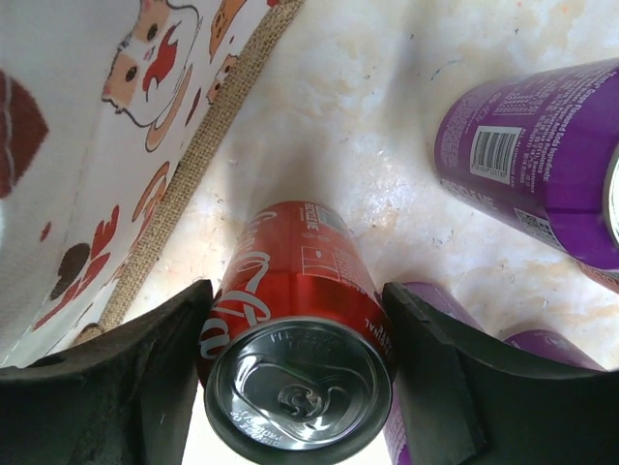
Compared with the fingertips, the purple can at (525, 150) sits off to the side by 7.3 centimetres right.
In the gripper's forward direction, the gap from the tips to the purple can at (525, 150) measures 1.7 centimetres.
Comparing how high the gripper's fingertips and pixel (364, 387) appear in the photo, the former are higher.
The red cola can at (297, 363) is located 4.8 centimetres from the end effector's fingertips.
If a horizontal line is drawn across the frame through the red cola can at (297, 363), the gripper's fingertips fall above it.
